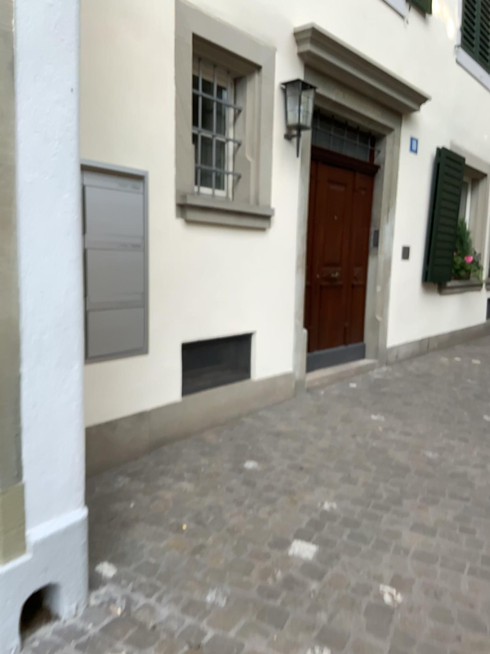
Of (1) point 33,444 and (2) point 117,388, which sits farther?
(2) point 117,388

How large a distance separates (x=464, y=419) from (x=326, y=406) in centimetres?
111

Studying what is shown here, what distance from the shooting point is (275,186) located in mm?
4086

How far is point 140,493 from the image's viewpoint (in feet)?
9.10

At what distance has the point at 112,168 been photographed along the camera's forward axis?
2.84 metres

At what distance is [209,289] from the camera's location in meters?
3.58

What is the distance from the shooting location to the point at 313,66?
13.9 feet

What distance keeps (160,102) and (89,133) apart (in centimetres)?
55

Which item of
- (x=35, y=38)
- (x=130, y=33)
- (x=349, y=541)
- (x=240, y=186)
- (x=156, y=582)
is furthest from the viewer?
(x=240, y=186)

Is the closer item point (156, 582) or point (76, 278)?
point (76, 278)

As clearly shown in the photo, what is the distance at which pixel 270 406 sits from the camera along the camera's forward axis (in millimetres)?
4289

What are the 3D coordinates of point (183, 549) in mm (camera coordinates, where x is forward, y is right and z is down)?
(2314, -254, 968)

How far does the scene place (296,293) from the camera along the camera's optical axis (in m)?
4.36

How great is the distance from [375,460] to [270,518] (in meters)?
1.08

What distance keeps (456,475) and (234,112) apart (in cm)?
274

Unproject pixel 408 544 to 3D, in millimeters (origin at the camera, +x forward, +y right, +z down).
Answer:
(2455, 737, 1004)

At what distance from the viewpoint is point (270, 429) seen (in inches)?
151

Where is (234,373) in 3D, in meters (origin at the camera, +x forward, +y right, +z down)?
(3.90, -0.07, 0.38)

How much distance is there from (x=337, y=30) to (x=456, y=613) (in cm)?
424

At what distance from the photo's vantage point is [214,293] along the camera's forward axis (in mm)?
3631

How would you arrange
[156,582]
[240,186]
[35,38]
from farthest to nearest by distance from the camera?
[240,186], [156,582], [35,38]

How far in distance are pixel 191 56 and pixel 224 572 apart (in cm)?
290

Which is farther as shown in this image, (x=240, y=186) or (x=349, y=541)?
(x=240, y=186)
